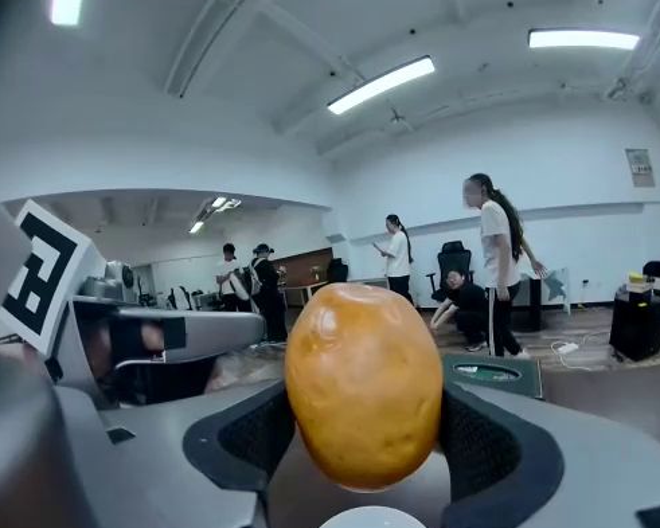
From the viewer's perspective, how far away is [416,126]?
10.030 feet

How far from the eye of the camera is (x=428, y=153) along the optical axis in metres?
3.033

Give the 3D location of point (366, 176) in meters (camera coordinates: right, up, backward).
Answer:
(0.680, 1.746, -3.895)

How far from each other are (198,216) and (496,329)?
7670 millimetres

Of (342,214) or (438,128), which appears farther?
(342,214)

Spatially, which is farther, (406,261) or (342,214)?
(342,214)

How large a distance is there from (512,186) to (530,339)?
220.1cm

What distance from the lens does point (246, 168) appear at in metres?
2.928

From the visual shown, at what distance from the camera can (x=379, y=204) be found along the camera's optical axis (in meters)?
3.778

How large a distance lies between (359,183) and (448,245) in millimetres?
2150

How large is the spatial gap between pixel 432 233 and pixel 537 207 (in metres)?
1.718

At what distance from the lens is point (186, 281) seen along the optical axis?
7.471m

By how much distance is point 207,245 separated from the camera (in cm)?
875.8

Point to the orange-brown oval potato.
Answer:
(364, 383)

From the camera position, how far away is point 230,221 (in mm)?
7820

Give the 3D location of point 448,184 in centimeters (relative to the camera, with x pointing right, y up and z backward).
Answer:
(186.9, 133.9, -289.5)

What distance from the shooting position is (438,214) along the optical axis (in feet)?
10.074

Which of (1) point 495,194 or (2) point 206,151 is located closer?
(1) point 495,194
